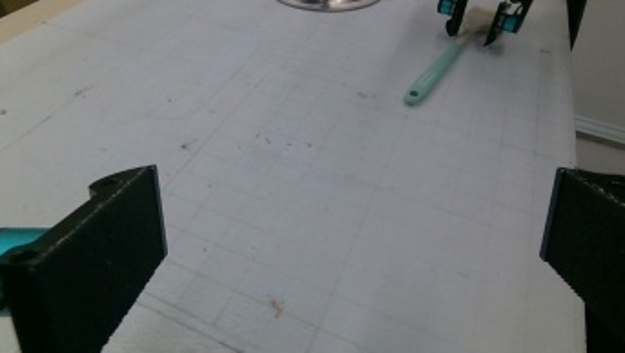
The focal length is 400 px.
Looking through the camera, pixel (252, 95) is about 32.2 cm away.
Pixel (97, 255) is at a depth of 7.1 cm.
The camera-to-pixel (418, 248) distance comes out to 22.8 cm.
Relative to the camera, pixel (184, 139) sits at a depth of 28.7 cm.
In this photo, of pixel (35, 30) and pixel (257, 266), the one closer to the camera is pixel (257, 266).
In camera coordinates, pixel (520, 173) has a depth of 26.7 cm.
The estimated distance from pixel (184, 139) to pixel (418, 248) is 17.8 cm.
